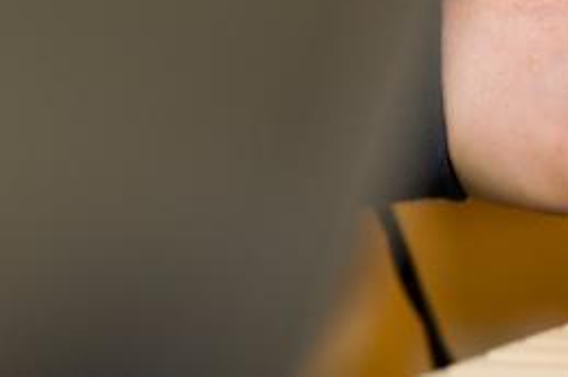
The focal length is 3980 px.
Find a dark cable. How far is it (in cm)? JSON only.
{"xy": [413, 288], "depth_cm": 136.9}
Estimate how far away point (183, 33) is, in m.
0.655
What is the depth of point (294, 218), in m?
0.670
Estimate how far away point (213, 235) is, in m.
0.670
